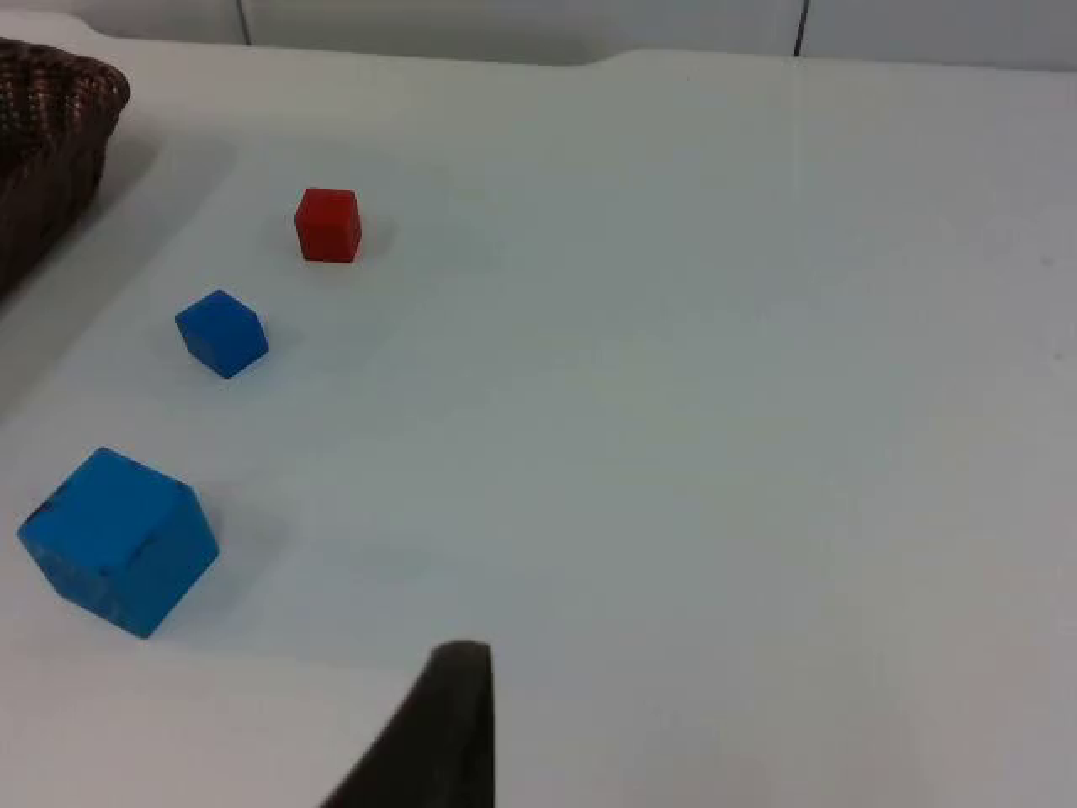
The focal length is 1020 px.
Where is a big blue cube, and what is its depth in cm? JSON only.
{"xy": [120, 541], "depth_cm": 40.8}
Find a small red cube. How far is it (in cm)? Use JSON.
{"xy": [327, 223], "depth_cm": 57.1}
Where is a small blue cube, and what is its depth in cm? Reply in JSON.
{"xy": [224, 332], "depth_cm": 51.8}
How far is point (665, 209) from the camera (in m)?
0.62
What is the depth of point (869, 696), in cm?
41.7
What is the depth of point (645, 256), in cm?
59.3
